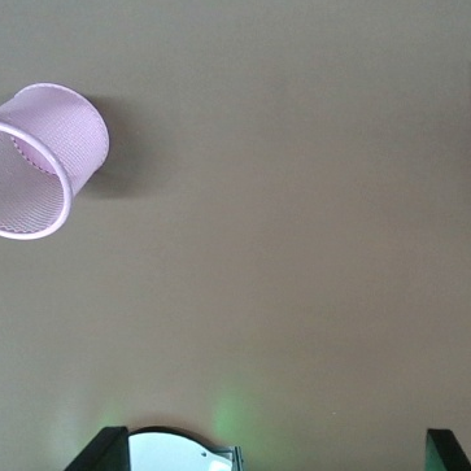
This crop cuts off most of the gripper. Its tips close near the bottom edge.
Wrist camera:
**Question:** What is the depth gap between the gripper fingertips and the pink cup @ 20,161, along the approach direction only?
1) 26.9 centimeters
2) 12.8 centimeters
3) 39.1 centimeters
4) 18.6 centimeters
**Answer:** 1) 26.9 centimeters

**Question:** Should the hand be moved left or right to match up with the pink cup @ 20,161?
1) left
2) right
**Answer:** 1) left

